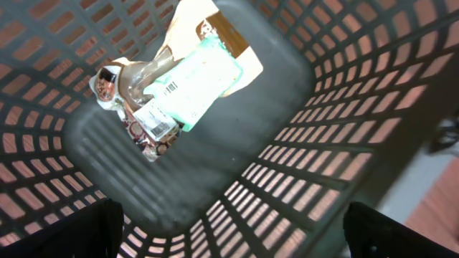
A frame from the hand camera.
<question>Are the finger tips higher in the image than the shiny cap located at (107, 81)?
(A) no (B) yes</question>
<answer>(A)</answer>
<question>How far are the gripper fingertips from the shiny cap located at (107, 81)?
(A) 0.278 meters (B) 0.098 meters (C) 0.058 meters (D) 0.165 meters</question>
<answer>(A)</answer>
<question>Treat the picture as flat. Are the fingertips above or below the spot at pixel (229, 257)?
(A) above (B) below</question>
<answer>(A)</answer>
